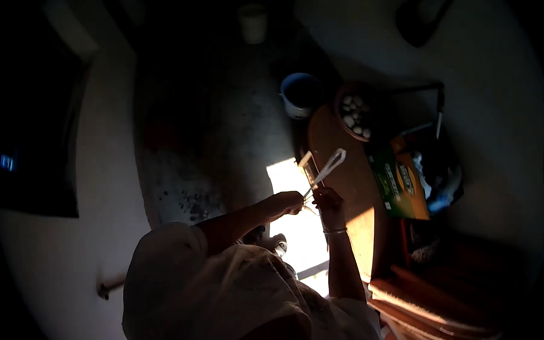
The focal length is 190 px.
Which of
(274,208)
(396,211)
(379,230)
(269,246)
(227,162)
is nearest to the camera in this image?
(274,208)

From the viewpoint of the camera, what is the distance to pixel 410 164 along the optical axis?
0.557 metres

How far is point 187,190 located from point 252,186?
1.664 feet

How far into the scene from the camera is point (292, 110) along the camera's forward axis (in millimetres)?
1277

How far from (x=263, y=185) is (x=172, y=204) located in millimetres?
739

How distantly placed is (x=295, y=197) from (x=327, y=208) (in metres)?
0.084

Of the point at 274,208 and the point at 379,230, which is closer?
the point at 274,208

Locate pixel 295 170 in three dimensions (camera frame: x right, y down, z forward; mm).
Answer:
(175, 1, 1350)

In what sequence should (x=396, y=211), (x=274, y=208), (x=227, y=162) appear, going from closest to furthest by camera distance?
(x=274, y=208) < (x=396, y=211) < (x=227, y=162)

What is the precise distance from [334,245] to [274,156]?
104.9cm

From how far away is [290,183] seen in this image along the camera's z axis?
1347 millimetres

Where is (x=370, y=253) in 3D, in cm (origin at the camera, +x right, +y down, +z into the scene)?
(50.2, 43.4, 78.8)

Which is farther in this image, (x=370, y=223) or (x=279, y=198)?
(x=370, y=223)

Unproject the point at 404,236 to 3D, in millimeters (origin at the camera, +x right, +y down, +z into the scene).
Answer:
(666, 340, 718)

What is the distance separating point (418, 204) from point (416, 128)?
0.969 ft

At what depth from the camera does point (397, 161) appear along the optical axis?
629 mm

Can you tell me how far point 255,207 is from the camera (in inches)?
16.79

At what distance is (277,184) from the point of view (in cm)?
136.6

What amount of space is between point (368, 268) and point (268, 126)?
3.891 feet

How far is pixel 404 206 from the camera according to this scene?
0.640 m

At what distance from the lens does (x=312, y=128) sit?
886 mm

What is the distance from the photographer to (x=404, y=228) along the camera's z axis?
72.6cm

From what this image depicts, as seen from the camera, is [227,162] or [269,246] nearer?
[269,246]
